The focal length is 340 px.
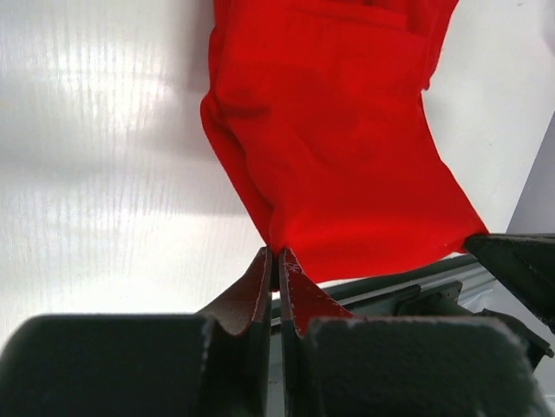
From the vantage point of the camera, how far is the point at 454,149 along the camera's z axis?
1.376 feet

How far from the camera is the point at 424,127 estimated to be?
308 mm

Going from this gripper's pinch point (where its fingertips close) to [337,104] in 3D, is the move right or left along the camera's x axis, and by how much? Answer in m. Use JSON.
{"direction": "right", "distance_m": 0.045}

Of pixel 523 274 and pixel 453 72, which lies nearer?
pixel 523 274

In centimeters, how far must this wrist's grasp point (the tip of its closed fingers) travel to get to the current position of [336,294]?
25.7

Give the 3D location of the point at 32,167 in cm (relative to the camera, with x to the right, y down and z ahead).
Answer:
(-12.6, -2.5, 17.3)

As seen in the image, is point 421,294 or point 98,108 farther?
point 421,294

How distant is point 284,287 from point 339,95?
0.190 meters

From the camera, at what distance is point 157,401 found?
1.14 inches

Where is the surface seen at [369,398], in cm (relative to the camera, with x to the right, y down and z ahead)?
(0.8, 1.5, 2.9)

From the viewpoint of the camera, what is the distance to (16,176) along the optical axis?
17.0 centimetres

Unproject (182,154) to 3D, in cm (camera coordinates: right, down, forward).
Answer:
(-6.0, -3.9, 21.5)

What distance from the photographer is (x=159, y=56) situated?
187mm

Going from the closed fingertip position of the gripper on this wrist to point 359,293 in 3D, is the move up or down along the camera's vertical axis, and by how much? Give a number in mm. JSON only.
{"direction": "down", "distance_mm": 76}

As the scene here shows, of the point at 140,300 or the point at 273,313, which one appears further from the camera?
the point at 140,300

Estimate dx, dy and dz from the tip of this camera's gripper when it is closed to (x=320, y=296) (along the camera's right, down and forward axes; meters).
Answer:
(0.013, 0.004, -0.060)

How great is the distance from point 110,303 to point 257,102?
0.530ft

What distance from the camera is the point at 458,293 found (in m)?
0.575

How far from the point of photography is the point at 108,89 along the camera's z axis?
7.04 inches

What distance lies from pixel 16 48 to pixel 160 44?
0.215ft

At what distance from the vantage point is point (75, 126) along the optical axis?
17.7cm

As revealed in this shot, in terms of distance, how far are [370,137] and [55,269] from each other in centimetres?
23.5

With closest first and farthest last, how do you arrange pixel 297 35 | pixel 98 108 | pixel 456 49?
1. pixel 98 108
2. pixel 297 35
3. pixel 456 49

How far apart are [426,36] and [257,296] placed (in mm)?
290

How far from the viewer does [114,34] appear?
0.171m

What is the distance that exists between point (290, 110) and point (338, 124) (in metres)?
0.044

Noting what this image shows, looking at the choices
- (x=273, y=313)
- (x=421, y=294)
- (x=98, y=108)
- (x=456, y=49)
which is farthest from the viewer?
(x=421, y=294)
